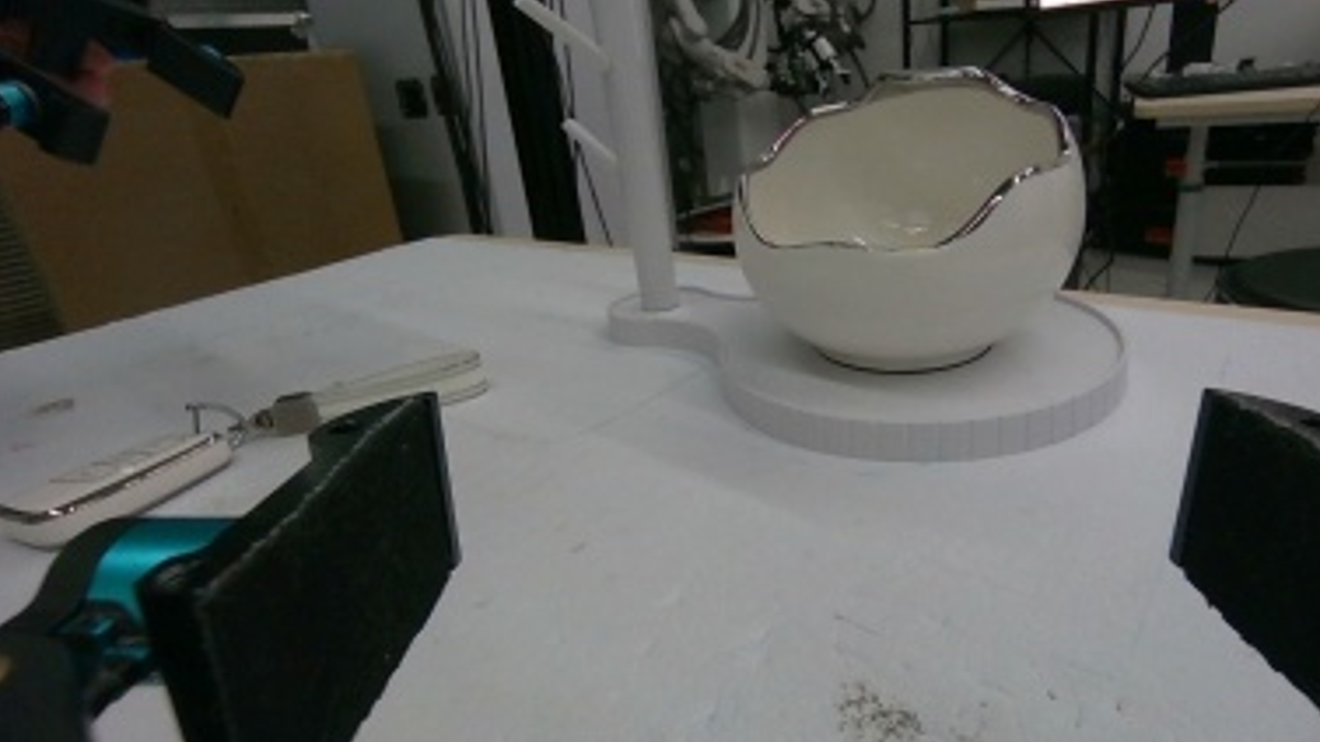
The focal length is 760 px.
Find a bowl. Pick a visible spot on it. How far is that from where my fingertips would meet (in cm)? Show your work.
Where the fingertips would meet: pixel (790, 435), depth ≈ 11.2 cm
Bowl: pixel (908, 208), depth ≈ 32.4 cm
Ahead = object depth - fingertip depth = 32.4 - 11.2 = 21.2 cm
Right of the fingertips ≈ 6.7 cm
Down from the fingertips ≈ -8.4 cm
Distance = sqrt(ahead^2 + right^2 + down^2) = sqrt(21.2^2 + 6.7^2 + (-8.4)^2) = 23.8 cm
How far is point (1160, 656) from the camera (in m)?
0.17
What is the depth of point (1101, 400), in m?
0.27
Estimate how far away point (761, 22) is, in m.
2.69
